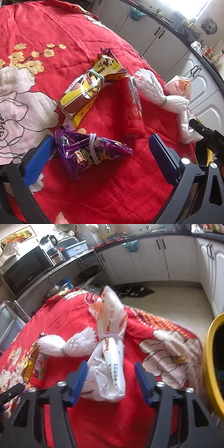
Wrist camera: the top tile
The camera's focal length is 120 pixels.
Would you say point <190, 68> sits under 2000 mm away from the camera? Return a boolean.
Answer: true
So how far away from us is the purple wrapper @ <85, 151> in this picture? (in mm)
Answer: 103 mm
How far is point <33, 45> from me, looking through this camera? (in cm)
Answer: 14.2 cm
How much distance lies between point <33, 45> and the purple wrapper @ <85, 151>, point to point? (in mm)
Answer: 188 mm
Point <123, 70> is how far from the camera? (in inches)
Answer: 6.8 in
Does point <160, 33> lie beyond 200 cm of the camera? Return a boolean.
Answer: false
